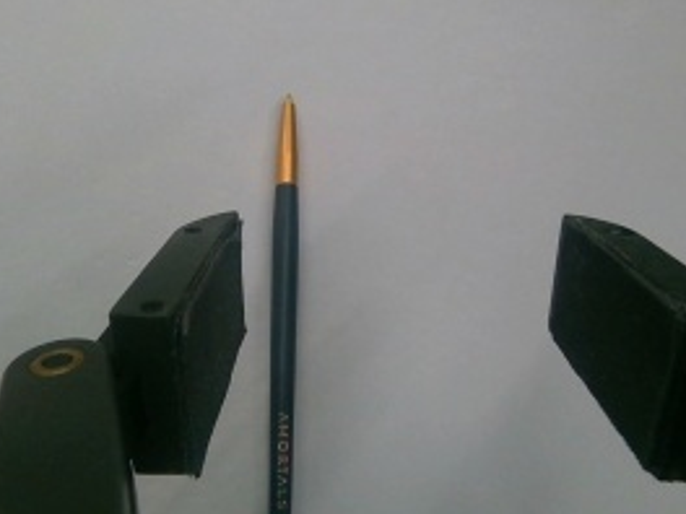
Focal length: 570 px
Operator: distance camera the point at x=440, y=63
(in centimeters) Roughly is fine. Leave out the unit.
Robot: 23
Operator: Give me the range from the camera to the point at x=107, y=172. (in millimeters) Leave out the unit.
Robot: 181
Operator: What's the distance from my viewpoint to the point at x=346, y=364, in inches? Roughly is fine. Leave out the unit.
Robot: 7
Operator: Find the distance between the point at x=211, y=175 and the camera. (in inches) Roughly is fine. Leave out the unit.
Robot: 7
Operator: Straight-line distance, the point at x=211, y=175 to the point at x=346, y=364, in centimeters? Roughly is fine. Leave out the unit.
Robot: 8
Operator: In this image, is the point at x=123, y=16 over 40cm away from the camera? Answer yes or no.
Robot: no
